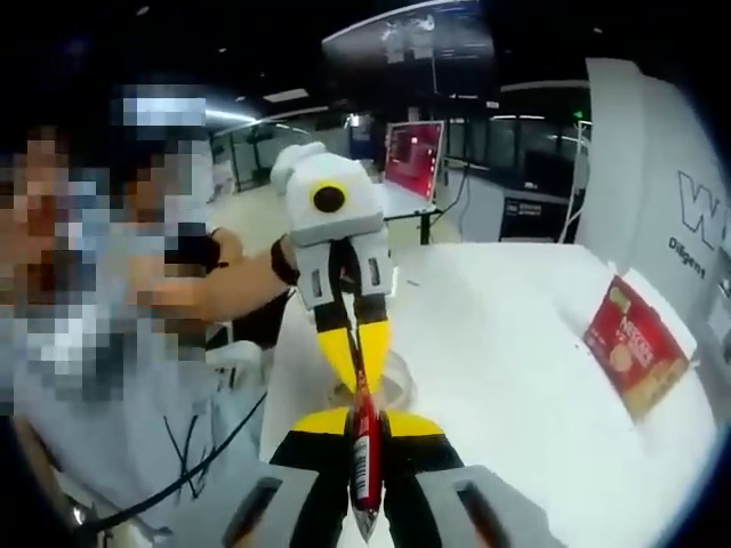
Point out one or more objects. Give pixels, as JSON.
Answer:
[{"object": "clear cup", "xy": [394, 383]}]

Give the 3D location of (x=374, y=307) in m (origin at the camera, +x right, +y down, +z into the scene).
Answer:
(0.005, 0.008, 0.168)

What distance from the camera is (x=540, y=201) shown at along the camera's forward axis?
172.3 centimetres

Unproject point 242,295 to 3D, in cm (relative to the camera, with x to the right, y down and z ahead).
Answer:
(-18.8, -0.2, 33.2)

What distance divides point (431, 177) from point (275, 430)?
632 millimetres

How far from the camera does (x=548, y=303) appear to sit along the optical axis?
1.494ft

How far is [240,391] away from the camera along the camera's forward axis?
0.427m

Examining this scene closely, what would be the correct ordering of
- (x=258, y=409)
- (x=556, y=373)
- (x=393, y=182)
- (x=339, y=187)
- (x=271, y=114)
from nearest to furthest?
(x=339, y=187) → (x=556, y=373) → (x=258, y=409) → (x=393, y=182) → (x=271, y=114)

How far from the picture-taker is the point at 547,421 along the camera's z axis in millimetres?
245

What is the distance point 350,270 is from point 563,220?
2.751m

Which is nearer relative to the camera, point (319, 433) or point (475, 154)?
point (319, 433)

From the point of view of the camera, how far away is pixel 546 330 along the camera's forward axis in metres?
0.389

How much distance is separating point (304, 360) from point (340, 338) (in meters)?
0.246

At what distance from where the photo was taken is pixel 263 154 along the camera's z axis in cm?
420.2

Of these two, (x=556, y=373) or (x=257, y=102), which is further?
(x=257, y=102)

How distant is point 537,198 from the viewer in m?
1.698

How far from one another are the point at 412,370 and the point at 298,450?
31.1 centimetres

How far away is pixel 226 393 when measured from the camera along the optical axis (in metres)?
0.416
